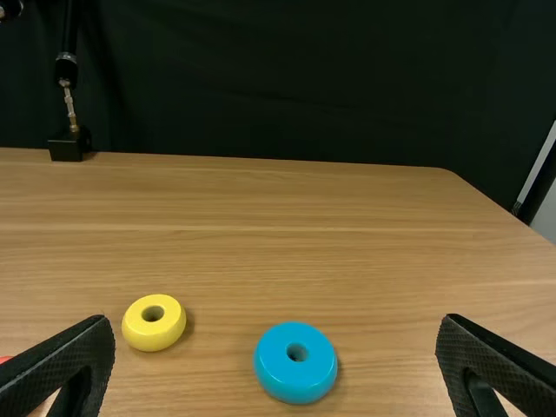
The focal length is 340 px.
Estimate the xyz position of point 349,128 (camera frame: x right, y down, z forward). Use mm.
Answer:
(159, -169, 694)

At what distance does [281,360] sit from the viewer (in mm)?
243

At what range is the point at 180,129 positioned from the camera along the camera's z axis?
26.17 inches

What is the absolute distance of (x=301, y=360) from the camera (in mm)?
254

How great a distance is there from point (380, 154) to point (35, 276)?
25.24 inches

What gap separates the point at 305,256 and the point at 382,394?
0.167m

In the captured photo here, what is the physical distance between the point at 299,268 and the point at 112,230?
0.723 ft

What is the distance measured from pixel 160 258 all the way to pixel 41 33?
0.479 meters

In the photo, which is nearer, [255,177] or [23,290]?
[23,290]

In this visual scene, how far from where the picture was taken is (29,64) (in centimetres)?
57.3

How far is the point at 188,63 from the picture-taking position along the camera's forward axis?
2.007ft

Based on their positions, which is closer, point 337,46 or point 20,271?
point 20,271

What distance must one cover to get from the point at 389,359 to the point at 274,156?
1.643 ft

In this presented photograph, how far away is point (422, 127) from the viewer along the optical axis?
2.316ft

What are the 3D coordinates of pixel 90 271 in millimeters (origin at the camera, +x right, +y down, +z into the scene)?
(-179, 61, 331)

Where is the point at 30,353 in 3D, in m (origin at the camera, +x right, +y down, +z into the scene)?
(-0.050, 0.030, 0.069)

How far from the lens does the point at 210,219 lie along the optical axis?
0.435 m

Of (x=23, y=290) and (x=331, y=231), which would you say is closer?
(x=23, y=290)

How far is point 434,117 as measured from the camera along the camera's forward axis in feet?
2.290

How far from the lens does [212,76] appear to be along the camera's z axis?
625 millimetres

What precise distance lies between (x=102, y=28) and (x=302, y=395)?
0.640 metres

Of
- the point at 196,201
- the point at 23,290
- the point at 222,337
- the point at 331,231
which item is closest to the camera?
the point at 222,337

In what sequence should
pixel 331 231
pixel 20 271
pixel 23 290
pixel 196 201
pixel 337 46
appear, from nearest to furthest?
pixel 23 290 < pixel 20 271 < pixel 331 231 < pixel 196 201 < pixel 337 46
